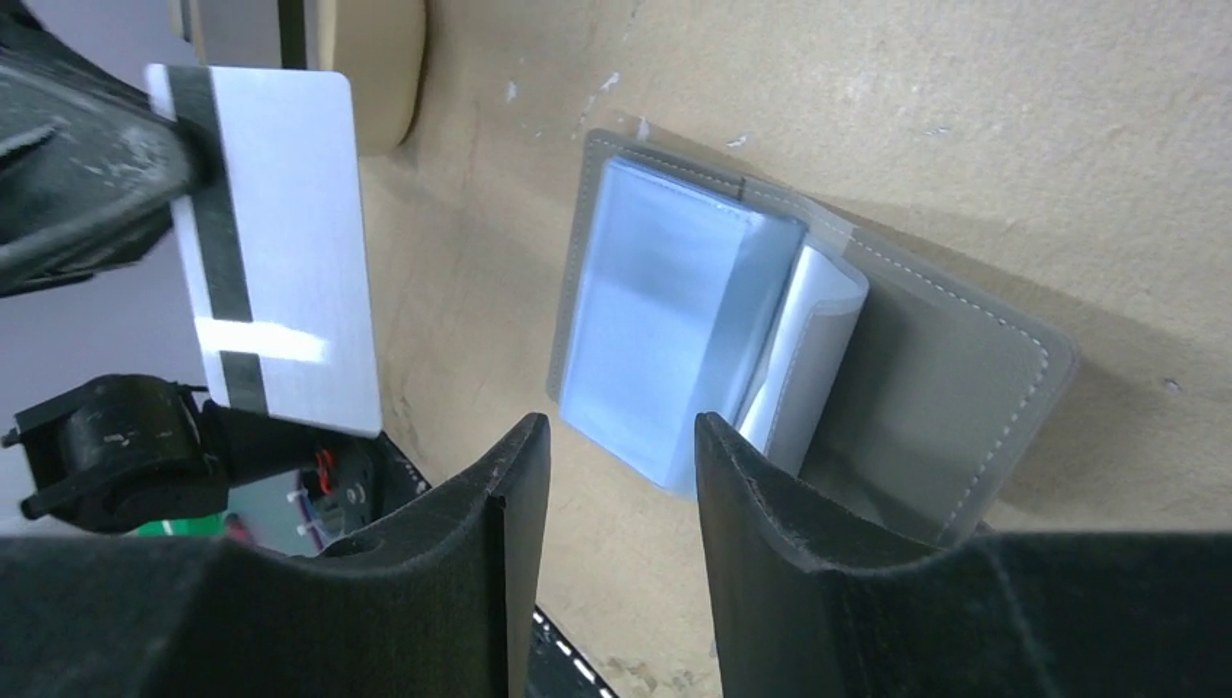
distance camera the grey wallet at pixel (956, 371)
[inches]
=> Depth: 6.0 in.
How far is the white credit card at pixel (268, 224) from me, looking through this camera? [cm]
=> 14.7 cm, roughly.
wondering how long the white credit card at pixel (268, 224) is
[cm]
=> 8.4 cm or so.
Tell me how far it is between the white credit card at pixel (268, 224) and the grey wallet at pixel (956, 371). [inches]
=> My estimate is 6.6 in.
